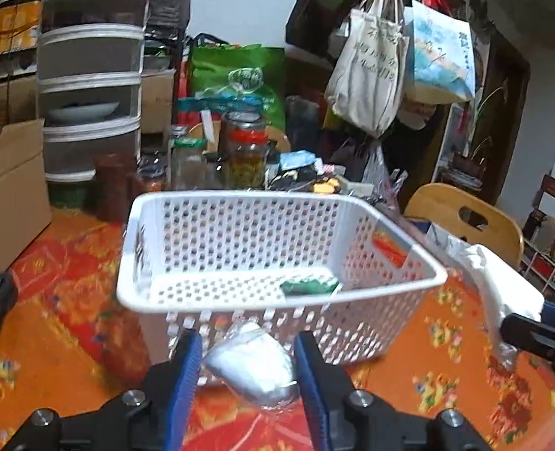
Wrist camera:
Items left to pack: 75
Q: depth of the point at column 498, row 153
Use m.
A: about 2.391 m
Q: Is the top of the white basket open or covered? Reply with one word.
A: Open
Q: Estimate the true distance between the white basket located at column 235, row 286 and the point at column 498, row 153. Use m.
A: about 3.062 m
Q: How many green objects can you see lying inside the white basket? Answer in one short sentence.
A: There is one green object inside the white basket.
Q: Estimate how far from the lens the point at column 90, row 70 is. Use m.
A: about 0.461 m
Q: Would the point at column 23, row 105 be farther from the viewpoint than the white basket located at column 235, row 286?
A: yes
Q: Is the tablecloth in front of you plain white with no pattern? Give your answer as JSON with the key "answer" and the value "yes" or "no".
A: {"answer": "no"}
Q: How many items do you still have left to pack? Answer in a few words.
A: 75 items left
